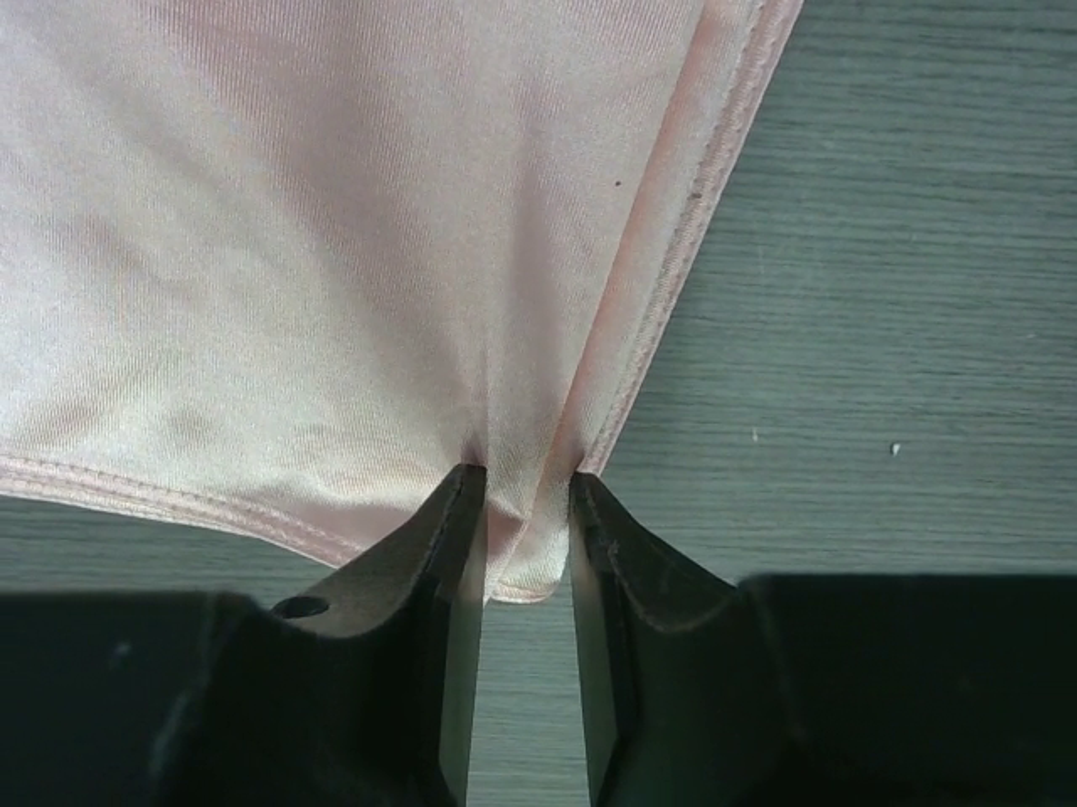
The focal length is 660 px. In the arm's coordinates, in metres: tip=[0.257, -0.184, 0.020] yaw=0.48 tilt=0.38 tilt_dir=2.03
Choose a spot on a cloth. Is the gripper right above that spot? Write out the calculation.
Cloth: at (334, 251)
Going straight down, the gripper lands at: (525, 480)
Offset right in the image: about -0.037 m
Offset up in the image: about 0.053 m
Image right, in the arm's axes = (cos(yaw), sin(yaw)) = (cos(0.48), sin(0.48)) = (0.887, 0.462)
Image up, in the arm's axes = (-sin(yaw), cos(yaw)) = (-0.462, 0.887)
Move = offset right * image right + offset up * image up = -0.037 * (0.887, 0.462) + 0.053 * (-0.462, 0.887) = (-0.057, 0.030) m
Goal = tip + move = (0.257, -0.184) + (-0.057, 0.030) = (0.200, -0.154) m
Length of the move = sqrt((-0.057)^2 + 0.030^2) = 0.064 m
Lined up (within 0.02 m)? 0.064 >= 0.02, so no
